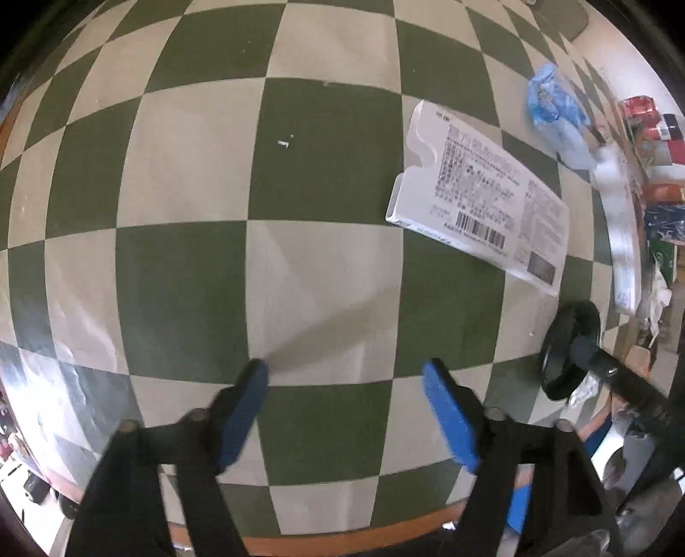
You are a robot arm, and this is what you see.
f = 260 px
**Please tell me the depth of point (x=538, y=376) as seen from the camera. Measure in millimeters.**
166

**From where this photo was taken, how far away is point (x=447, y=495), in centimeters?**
16.8

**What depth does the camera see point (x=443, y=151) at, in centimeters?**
11.6

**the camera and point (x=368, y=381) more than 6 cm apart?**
Yes

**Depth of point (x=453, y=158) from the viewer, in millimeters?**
117

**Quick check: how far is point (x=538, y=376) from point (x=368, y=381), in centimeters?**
15.8

